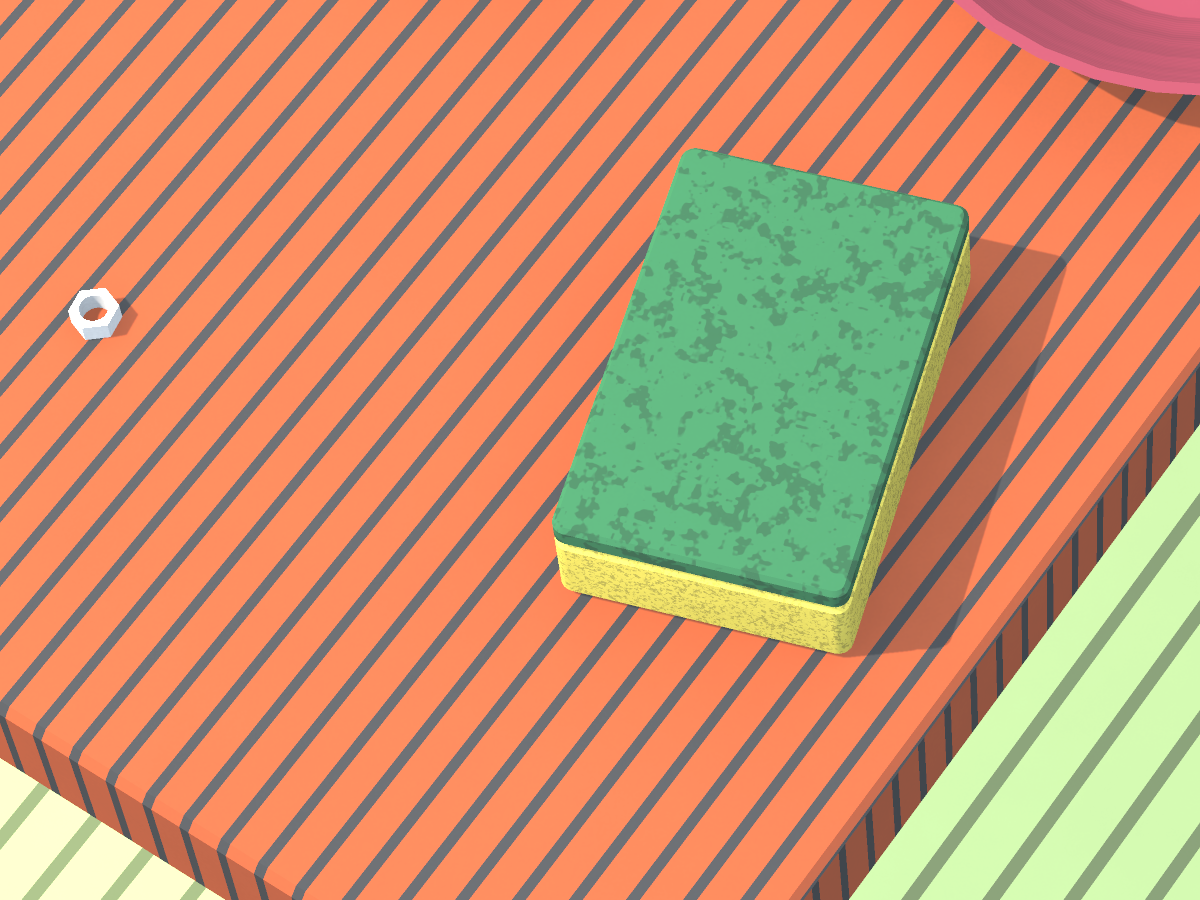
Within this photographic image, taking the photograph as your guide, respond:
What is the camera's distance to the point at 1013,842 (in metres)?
2.013

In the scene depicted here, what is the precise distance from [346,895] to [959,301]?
185 millimetres

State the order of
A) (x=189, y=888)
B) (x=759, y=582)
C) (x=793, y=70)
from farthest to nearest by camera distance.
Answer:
(x=189, y=888) > (x=793, y=70) > (x=759, y=582)

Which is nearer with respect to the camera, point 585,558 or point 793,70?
point 585,558

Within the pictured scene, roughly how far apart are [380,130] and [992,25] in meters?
0.137

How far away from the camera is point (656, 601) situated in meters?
1.139

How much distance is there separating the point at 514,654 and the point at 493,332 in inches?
3.11

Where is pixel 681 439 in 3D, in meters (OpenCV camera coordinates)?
(0.017, -0.002, 1.134)

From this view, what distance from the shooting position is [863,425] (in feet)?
3.715

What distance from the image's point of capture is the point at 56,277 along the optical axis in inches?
47.14

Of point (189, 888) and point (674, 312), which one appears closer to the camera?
point (674, 312)

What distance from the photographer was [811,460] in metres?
1.129

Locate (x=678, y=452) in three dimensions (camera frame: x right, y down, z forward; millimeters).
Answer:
(16, 1, 1132)

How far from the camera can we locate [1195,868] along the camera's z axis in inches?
78.85

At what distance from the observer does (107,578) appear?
1158mm

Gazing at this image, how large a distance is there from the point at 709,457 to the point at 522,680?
0.061 m

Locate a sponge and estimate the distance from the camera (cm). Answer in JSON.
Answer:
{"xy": [764, 400], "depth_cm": 113.7}

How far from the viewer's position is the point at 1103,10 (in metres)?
1.204
